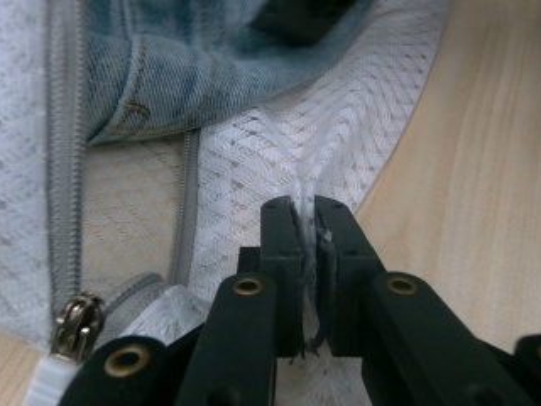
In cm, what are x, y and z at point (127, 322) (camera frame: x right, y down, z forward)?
(-3.5, 2.9, 8.9)

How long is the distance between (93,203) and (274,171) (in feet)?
0.214

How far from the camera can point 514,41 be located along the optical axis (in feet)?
0.471

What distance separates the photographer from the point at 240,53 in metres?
0.138

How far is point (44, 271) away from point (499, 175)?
5.47 inches

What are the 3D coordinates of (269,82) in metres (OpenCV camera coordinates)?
(0.000, -0.038, 0.116)

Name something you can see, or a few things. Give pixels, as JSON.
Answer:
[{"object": "grey zipper", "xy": [63, 127]}]

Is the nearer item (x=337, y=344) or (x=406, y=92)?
(x=337, y=344)

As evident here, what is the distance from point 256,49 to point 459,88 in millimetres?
77

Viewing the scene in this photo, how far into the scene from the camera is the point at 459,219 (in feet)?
0.388

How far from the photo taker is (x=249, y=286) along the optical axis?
68 millimetres

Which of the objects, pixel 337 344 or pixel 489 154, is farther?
pixel 489 154

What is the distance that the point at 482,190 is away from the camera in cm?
12.2

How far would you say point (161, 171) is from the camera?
11.8cm

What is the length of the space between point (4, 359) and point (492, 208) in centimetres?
15.1

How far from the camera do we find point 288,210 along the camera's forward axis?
9.3 cm

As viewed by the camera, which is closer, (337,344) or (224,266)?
(337,344)

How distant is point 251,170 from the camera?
10.4cm
